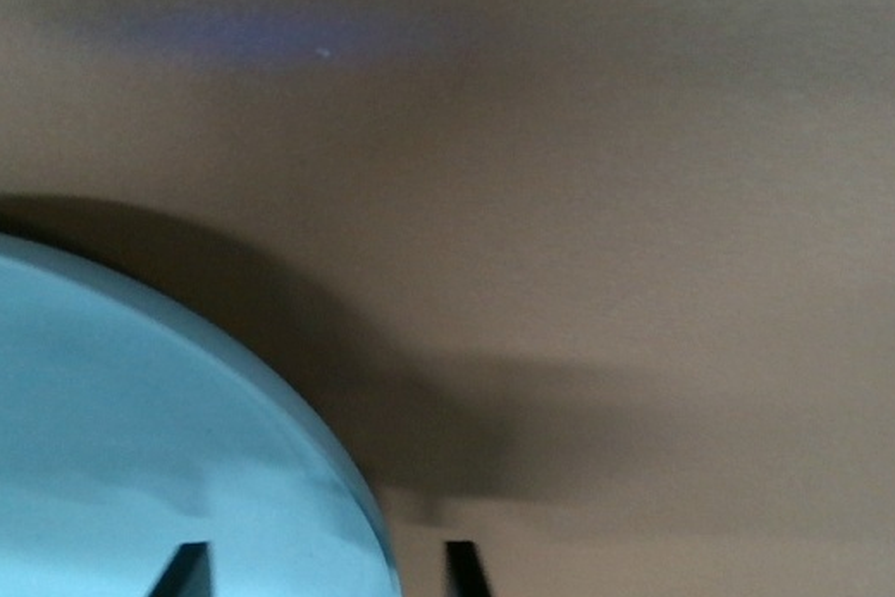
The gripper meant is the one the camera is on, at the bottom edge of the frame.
In the wrist camera view, aligning the jaws with the blue plate at (59, 479) takes a move of 79 mm left and 12 mm up.
Only counting the approach direction, the blue plate at (59, 479) is forward of the fingertip plane by 30 mm.
